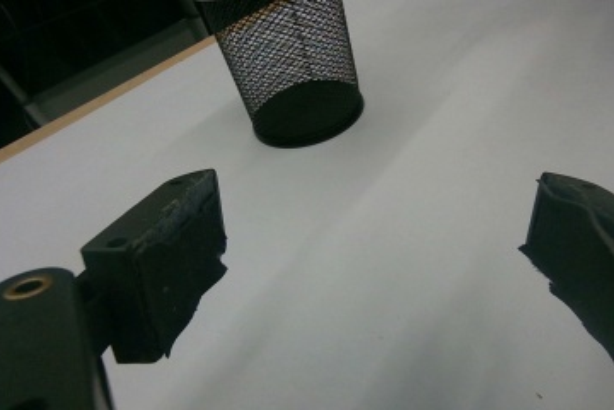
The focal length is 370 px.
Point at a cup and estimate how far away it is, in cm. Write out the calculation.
Pixel: (292, 69)
Endpoints: (234, 77), (351, 53)
Span in pixels = √((351 − 234)² + (77 − 53)²) = 119 px
True span ≈ 7.5 cm
Distance = focal length × true span ÷ span in pixels = 370 × 7.5 ÷ 119 = 23.3 cm
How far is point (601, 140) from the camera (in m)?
0.197
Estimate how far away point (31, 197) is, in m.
0.275
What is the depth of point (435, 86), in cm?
27.2
